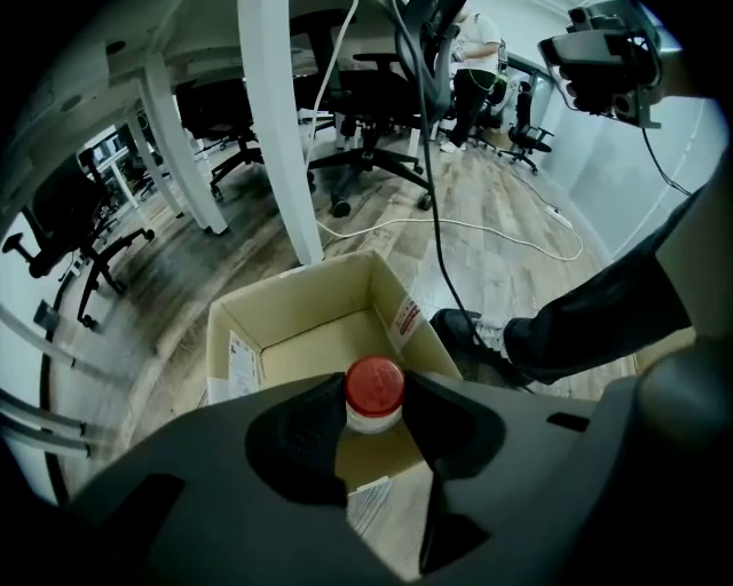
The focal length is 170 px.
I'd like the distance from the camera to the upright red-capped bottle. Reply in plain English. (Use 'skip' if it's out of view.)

That's 0.090 meters.

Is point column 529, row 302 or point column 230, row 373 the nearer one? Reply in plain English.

Point column 230, row 373 is in front.

